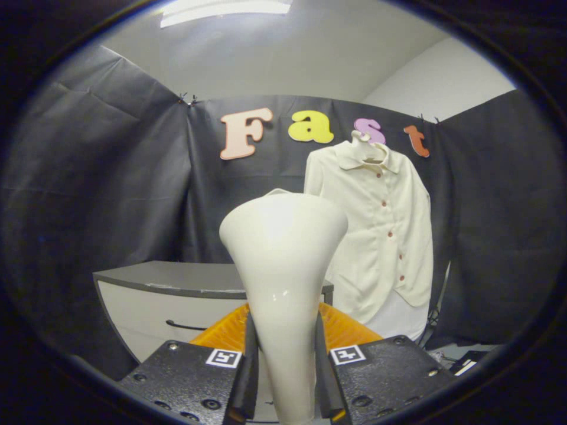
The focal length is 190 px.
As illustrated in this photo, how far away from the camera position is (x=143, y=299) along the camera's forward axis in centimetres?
26.5

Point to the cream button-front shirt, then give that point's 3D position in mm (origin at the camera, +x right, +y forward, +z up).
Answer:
(377, 236), at (257, 480, -75)

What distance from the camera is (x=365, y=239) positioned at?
18.68 inches

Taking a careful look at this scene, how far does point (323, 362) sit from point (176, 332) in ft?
1.170

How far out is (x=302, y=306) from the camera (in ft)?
0.335

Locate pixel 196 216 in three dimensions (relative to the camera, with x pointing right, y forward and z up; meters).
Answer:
(-0.359, 0.748, -0.015)

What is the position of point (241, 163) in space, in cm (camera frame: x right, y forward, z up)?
(-18.6, 81.6, 24.7)

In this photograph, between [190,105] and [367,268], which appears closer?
[367,268]

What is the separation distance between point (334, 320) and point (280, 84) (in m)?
1.888

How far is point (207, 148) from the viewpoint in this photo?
0.800m

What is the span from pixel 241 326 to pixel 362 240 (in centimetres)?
44.5

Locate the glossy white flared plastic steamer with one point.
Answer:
[283, 254]

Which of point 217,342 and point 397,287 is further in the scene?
point 397,287

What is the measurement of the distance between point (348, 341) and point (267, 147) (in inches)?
34.58

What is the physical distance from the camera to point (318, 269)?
11.5 centimetres

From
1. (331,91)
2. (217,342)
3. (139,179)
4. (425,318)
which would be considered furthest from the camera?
(331,91)

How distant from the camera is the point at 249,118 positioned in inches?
33.72

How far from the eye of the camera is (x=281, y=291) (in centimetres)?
10.5

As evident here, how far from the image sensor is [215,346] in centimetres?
6.9
